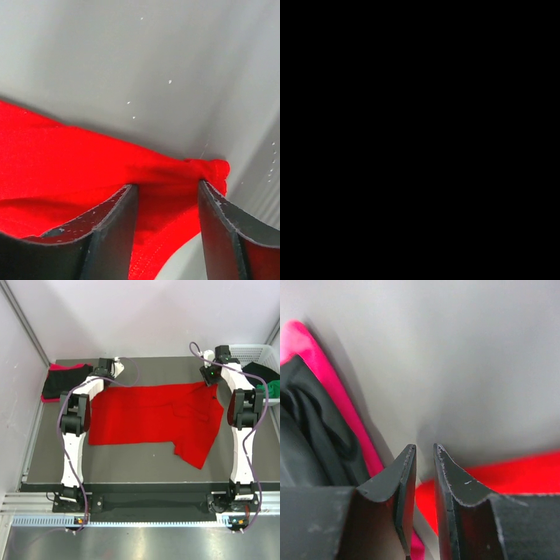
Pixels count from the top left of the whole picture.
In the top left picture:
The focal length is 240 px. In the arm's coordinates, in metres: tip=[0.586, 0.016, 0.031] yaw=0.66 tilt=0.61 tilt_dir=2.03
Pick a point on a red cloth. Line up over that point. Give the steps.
Red cloth: pixel (49, 162)
Going straight down, the gripper lands at: (167, 184)
Offset right in the picture ≈ -0.066 m
Offset up in the picture ≈ 0.017 m
Picture right, in the arm's axes = (cos(yaw), sin(yaw)) = (cos(0.66), sin(0.66)) = (0.790, 0.613)
Picture up, in the arm's axes = (-sin(yaw), cos(yaw)) = (-0.613, 0.790)
Move = offset right * picture right + offset up * picture up = -0.066 * (0.790, 0.613) + 0.017 * (-0.613, 0.790) = (-0.063, -0.027) m
Goal = tip + move = (0.586, 0.016) + (-0.063, -0.027) = (0.523, -0.011) m
Length of the move = sqrt((-0.063)^2 + (-0.027)^2) = 0.069 m
Lined up before the move (within 0.02 m)? 0.069 >= 0.02, so no
